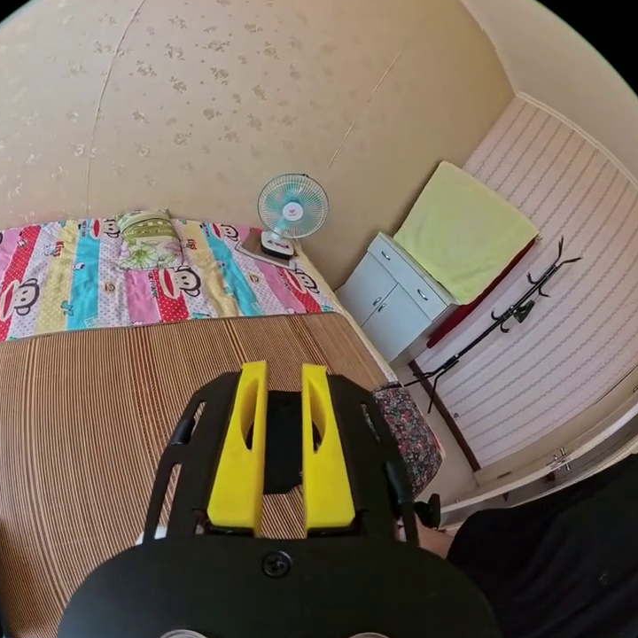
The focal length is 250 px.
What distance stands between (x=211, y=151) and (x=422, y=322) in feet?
6.74

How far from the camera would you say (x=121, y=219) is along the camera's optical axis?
1090 millimetres

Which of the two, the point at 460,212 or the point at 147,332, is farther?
the point at 460,212

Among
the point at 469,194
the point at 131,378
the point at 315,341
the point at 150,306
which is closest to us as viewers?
the point at 131,378

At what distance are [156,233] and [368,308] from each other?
2.05m

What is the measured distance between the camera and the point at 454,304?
2049 mm

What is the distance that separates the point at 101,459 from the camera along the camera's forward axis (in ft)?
1.34

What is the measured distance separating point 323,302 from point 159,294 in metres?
0.88

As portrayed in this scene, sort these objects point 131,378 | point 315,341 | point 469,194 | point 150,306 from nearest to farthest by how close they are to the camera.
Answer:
point 131,378 < point 150,306 < point 315,341 < point 469,194

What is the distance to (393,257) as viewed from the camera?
7.615 ft

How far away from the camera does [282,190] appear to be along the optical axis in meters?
1.34

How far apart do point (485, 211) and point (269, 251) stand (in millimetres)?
1834

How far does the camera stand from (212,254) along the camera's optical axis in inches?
50.54

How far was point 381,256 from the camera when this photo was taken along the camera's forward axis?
7.971 ft

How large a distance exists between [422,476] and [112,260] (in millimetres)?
1760

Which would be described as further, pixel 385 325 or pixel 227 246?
pixel 385 325

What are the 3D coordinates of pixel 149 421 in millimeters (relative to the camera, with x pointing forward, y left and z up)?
(558, 481, -273)

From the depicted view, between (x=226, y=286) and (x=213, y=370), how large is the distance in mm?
501

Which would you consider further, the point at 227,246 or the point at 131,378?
the point at 227,246

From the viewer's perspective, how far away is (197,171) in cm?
123.6

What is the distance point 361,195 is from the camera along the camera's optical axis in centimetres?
201.1

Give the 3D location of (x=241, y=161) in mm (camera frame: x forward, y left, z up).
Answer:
(1338, 431, 975)

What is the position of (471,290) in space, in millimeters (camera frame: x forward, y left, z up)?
(1994, -1328, 298)
